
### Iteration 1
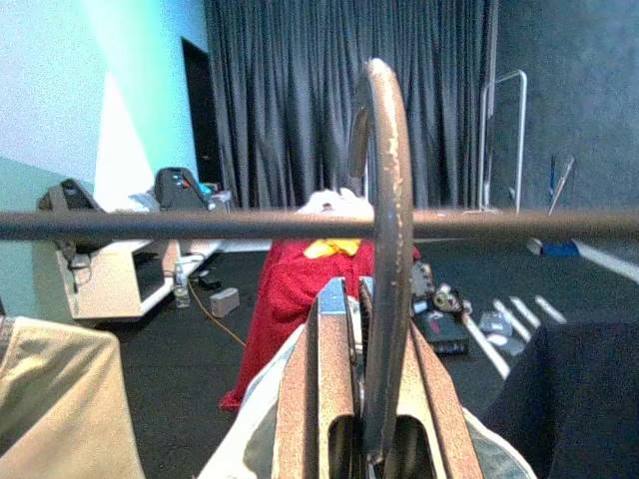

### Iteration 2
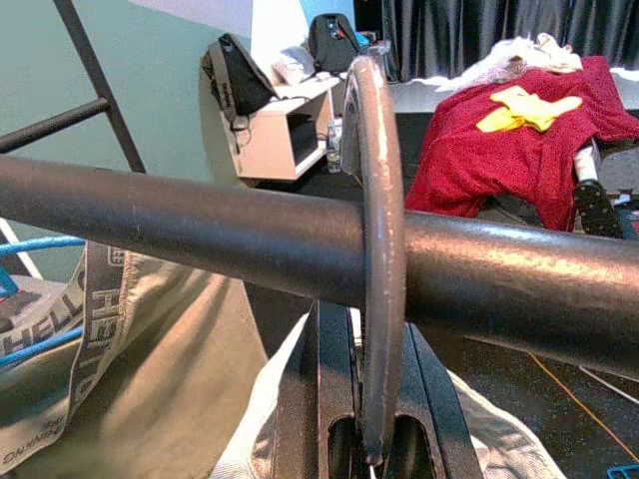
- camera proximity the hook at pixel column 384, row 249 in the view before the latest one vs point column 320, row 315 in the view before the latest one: The hook at pixel column 384, row 249 in the view before the latest one.
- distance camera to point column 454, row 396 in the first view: 7.0 cm.
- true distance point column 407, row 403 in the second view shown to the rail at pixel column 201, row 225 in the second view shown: 5.6 cm.
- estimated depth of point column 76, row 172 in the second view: 12.1 cm.
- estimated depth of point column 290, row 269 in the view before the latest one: 139.5 cm.
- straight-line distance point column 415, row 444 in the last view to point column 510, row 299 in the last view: 3.0 cm.
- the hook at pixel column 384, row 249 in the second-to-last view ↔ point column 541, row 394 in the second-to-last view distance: 38.5 cm.
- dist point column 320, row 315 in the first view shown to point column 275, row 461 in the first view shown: 3.1 cm.
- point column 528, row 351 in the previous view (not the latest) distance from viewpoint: 36.2 cm.
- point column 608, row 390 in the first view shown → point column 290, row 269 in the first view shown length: 113.8 cm.
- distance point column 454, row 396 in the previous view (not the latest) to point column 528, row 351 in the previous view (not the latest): 34.5 cm.
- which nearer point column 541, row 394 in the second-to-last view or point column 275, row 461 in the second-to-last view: Point column 275, row 461 in the second-to-last view.
